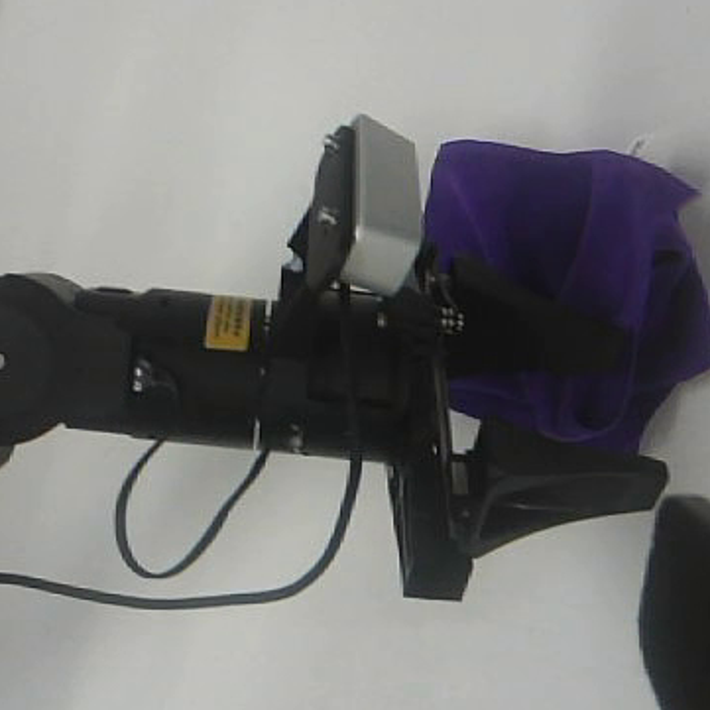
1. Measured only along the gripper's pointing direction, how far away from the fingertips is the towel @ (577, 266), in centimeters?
Roughly 35.3 centimeters ahead of the tips.
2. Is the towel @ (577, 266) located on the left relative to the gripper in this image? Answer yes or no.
no
